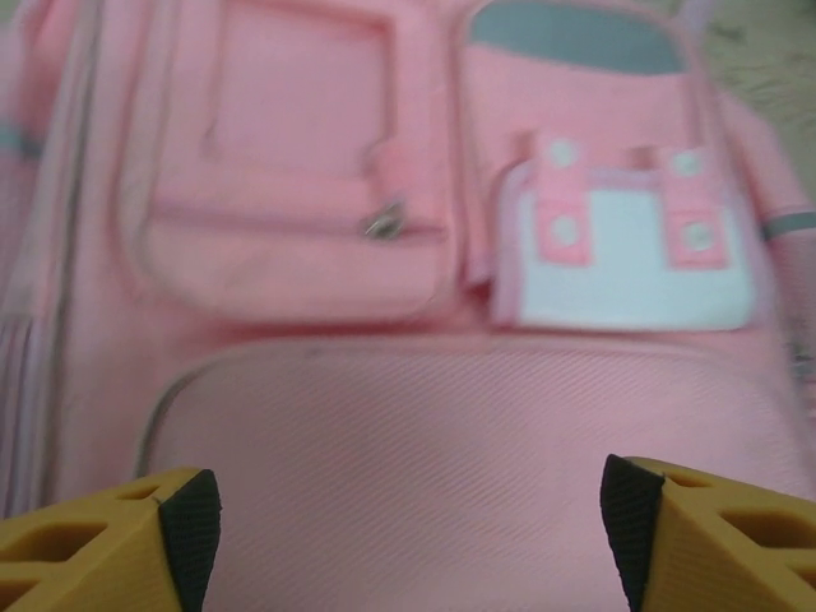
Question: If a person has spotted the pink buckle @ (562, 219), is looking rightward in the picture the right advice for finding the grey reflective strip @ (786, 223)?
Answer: yes

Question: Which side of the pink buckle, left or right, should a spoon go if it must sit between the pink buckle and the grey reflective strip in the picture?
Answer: right

